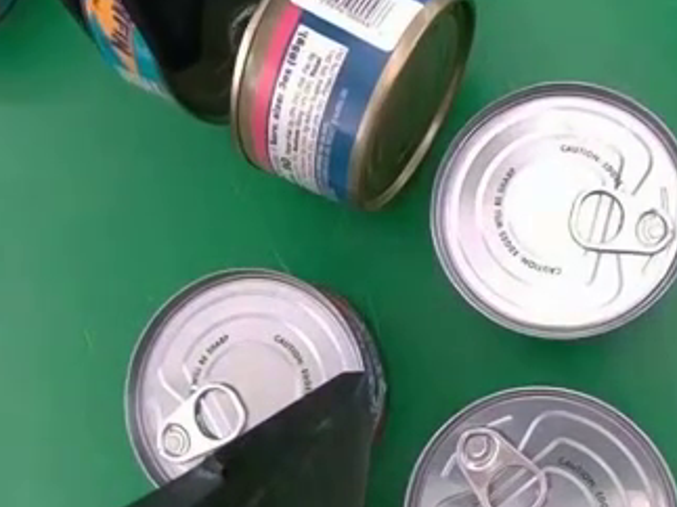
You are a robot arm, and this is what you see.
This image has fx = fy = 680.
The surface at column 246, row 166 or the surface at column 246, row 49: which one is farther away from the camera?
The surface at column 246, row 166.
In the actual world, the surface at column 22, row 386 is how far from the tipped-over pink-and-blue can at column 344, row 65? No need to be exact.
199 mm.
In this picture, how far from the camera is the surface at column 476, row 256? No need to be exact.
218 mm.
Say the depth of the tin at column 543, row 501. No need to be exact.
200 mm.
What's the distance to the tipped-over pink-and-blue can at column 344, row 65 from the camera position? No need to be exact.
192 mm.
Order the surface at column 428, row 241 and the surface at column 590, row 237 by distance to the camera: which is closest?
The surface at column 590, row 237.
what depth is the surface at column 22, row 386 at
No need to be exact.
302 mm.
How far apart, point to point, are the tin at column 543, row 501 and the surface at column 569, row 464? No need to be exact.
14 mm.
